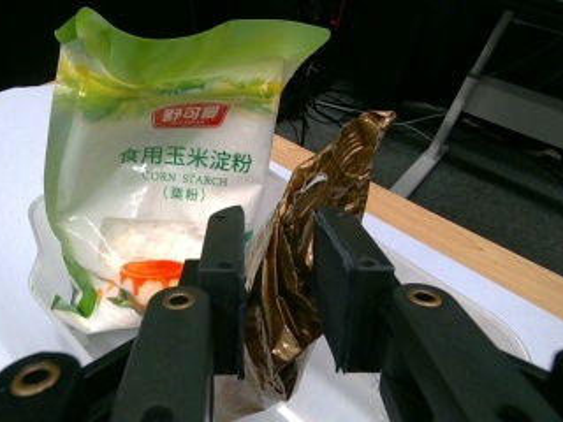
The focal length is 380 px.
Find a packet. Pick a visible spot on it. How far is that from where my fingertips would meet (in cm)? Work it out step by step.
Where the fingertips would meet: pixel (277, 233), depth ≈ 11.2 cm
Packet: pixel (166, 102), depth ≈ 17.8 cm
Forward = object depth - fingertip depth = 17.8 - 11.2 = 6.6 cm
Right of the fingertips ≈ -4.6 cm
Down from the fingertips ≈ -5.7 cm
Total distance = sqrt(forward^2 + right^2 + down^2) = sqrt(6.6^2 + (-4.6)^2 + (-5.7)^2) = 9.9 cm
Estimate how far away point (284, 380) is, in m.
0.10
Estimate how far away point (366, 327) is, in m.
0.08
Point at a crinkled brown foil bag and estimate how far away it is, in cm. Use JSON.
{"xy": [329, 180], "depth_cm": 10.6}
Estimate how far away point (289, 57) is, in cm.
20.4
